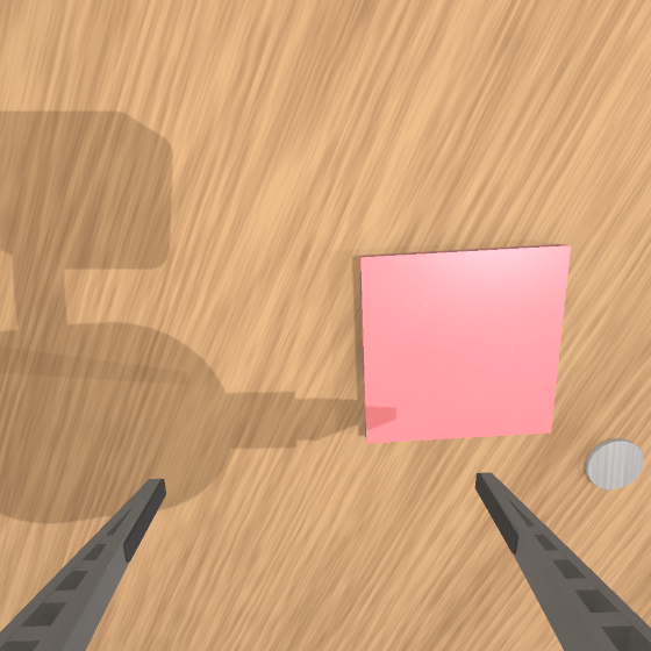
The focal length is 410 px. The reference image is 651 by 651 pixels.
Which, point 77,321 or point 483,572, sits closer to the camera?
point 77,321

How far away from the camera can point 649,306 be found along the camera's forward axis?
15.2 cm

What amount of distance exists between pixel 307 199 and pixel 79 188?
0.253ft

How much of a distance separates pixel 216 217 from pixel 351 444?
10.1cm

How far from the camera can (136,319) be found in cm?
15.1

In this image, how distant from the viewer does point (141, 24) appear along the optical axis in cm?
12.6

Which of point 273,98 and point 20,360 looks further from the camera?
point 20,360

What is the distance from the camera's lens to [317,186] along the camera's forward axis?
0.456ft

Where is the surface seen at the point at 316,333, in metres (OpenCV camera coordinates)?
(-0.003, 0.003, 0.153)

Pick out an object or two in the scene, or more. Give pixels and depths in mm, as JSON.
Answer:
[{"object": "coin", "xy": [614, 464], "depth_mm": 168}, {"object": "tile", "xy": [462, 342], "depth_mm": 149}]

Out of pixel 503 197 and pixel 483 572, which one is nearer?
pixel 503 197

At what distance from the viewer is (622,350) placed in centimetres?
15.7

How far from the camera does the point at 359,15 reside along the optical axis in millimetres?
126

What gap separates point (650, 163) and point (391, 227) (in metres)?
0.090

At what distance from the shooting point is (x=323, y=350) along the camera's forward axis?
0.508 feet

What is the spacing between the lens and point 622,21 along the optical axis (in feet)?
0.418

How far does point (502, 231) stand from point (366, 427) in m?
0.087

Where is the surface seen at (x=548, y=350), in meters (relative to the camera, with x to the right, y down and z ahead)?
(0.082, 0.009, 0.150)
